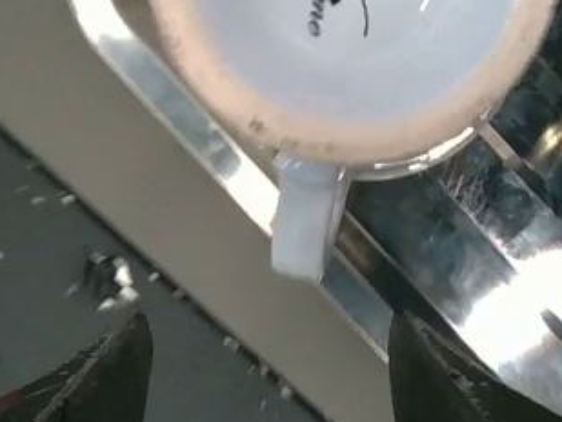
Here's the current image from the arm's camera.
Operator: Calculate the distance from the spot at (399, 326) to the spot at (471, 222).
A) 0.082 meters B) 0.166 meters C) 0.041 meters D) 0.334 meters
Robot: A
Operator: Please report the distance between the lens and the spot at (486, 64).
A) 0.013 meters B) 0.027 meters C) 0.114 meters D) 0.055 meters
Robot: C
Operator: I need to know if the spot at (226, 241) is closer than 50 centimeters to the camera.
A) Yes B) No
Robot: A
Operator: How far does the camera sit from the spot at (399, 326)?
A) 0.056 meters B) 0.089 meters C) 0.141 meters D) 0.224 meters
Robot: C
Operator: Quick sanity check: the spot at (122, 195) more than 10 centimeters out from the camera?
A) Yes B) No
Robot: A
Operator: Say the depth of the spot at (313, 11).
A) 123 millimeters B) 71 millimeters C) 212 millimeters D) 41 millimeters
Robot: A
